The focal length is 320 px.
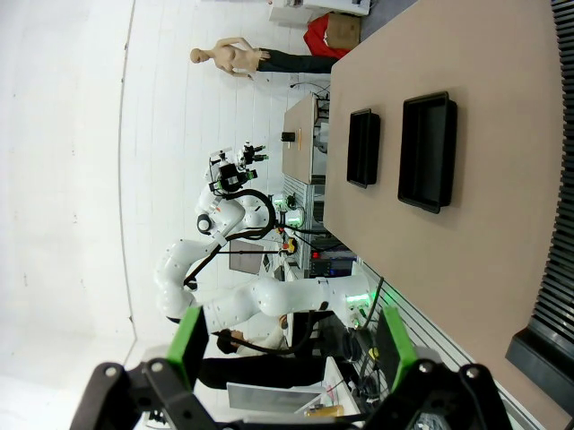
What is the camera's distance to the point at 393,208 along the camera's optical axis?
2.167 feet

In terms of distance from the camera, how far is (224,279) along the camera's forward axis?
11.851 feet

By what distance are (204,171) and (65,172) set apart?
5.112 ft

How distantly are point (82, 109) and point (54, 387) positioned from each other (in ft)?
8.990

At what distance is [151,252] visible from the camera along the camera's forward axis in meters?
3.250

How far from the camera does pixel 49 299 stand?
2.955 m

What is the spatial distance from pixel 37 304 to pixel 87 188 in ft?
5.209

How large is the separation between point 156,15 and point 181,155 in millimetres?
1649

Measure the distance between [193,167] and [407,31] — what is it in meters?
2.947

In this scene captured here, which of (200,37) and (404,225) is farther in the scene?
(200,37)

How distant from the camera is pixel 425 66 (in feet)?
1.669

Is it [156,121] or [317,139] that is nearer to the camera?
[317,139]

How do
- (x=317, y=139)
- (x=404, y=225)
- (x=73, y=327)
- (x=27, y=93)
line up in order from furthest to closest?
1. (x=73, y=327)
2. (x=27, y=93)
3. (x=317, y=139)
4. (x=404, y=225)

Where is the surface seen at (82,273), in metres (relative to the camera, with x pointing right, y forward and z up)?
(-2.307, 3.054, -0.566)

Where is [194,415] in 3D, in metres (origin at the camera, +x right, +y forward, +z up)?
(-0.025, 0.071, -0.051)

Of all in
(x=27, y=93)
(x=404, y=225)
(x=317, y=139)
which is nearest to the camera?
(x=404, y=225)

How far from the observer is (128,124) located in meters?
2.949

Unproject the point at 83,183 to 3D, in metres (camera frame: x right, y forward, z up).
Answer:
(-2.170, 2.917, 0.426)

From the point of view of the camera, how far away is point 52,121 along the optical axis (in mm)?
2683

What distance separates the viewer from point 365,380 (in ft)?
3.417

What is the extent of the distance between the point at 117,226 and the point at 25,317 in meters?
1.815

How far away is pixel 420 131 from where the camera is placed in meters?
0.539

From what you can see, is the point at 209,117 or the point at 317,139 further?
the point at 209,117
